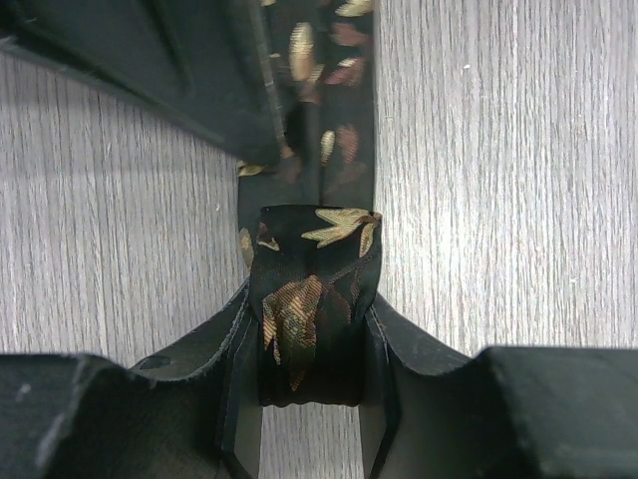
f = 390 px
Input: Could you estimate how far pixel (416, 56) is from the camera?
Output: 15.0 cm
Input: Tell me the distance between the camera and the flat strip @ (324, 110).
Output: 14.0 cm
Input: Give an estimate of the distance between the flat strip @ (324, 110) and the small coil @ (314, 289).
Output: 6.8 cm
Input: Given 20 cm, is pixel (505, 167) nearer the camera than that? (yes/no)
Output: yes
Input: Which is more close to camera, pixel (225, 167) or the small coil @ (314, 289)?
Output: the small coil @ (314, 289)
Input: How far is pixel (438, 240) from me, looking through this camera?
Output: 15.2 cm
